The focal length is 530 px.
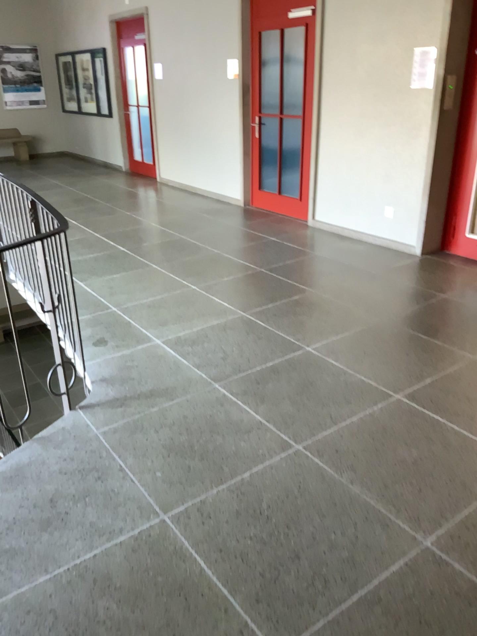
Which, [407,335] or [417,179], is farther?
[417,179]

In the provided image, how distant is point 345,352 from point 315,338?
0.84ft

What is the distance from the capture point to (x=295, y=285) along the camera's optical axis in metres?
4.28

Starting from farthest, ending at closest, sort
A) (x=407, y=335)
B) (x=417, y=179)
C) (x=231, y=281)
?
(x=417, y=179) > (x=231, y=281) > (x=407, y=335)

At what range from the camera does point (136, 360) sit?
3.19m

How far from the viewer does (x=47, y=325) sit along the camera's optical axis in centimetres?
250

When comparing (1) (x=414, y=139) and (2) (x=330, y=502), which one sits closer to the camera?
(2) (x=330, y=502)

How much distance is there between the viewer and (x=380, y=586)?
1.74 metres

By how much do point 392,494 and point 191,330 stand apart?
70.8 inches

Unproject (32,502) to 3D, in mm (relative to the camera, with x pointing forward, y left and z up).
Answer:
(2113, 815, -757)

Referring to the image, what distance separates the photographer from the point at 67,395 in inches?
106

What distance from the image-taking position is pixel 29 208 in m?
3.69

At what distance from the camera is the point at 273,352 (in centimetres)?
326

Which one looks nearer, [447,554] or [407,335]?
[447,554]

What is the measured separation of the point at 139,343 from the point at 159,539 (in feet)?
5.33

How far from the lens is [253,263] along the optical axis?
4812mm

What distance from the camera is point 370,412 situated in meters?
2.66

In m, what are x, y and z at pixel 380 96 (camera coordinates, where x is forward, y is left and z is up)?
(4.92, -1.32, 1.98)

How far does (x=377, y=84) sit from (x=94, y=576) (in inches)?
184

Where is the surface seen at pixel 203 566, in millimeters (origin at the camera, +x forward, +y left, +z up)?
(1822, 116, -874)

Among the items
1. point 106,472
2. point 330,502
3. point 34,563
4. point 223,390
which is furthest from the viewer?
point 223,390

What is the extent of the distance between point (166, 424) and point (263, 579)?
38.8 inches

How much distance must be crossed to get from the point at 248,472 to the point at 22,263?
287 cm
